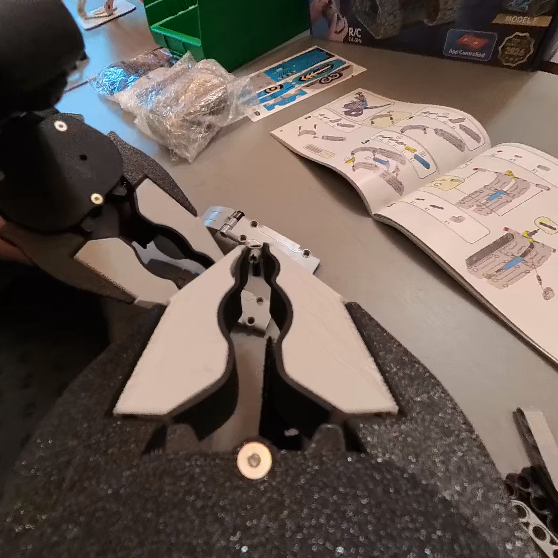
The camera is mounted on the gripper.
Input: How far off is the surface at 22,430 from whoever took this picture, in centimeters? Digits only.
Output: 16.7
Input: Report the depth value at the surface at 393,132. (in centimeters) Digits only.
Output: 27.6
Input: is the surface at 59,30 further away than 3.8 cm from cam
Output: yes
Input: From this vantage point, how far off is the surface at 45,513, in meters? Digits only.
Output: 0.046
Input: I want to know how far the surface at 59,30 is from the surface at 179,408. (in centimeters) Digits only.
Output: 12.3
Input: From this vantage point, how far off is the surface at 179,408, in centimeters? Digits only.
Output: 6.3
